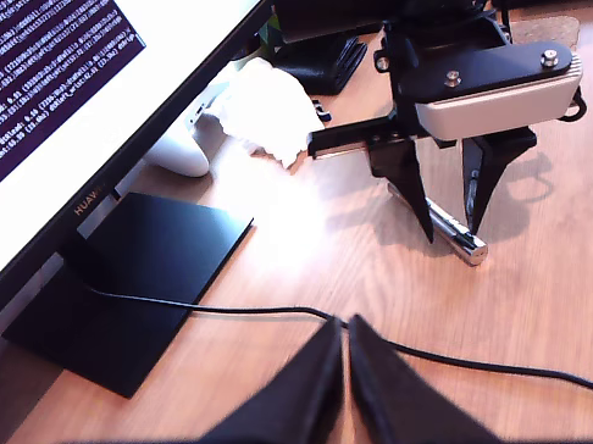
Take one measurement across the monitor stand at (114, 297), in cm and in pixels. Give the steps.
Real size ≈ 18.6 cm
Opposite edges: (66, 368), (181, 201)
Apparent size = sqrt((181 - 66)^2 + (368 - 201)^2) = 203 px
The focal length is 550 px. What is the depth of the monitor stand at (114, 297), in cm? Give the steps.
Depth = focal length * real size / apparent size = 550 * 18.6 / 203 = 50.4 cm
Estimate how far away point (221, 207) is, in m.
0.545
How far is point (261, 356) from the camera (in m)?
0.405
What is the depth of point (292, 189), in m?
0.529
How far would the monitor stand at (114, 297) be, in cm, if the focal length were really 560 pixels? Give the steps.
Depth = focal length * real size / apparent size = 560 * 18.6 / 203 = 51.3 cm
